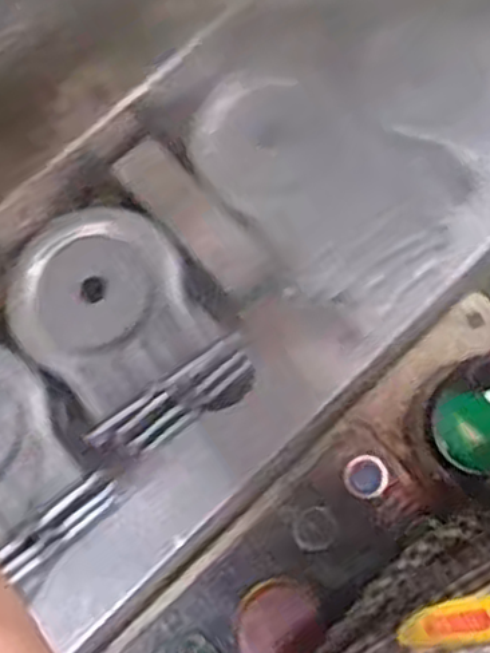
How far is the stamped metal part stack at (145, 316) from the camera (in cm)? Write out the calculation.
Edges: (47, 224), (195, 416)
True span ≈ 14.8 cm
Apparent span = √((195 − 47)² + (416 − 224)²) = 242 px
Focal length ≈ 950 px
Depth = focal length × true span ÷ apparent span = 950 × 14.8 ÷ 242 = 58.1 cm
